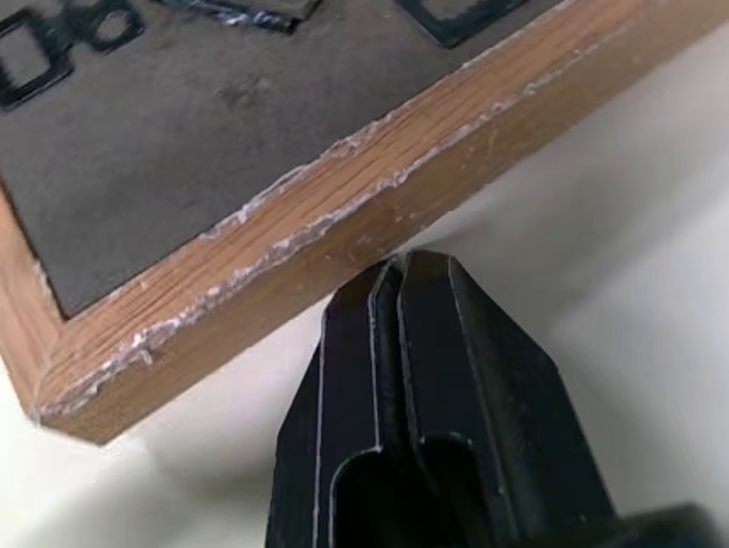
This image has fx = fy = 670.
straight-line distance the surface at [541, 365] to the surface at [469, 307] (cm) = 1
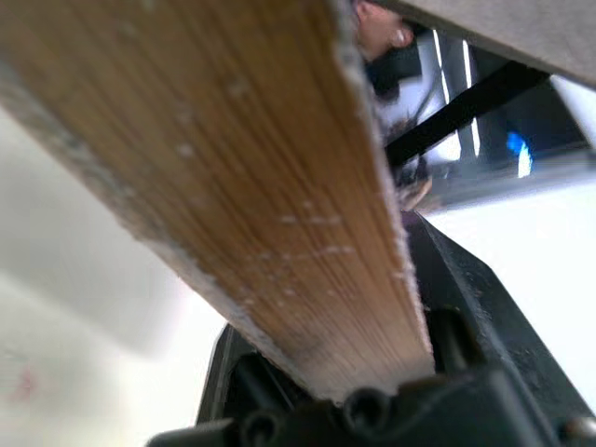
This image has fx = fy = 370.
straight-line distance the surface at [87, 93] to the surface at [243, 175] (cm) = 2
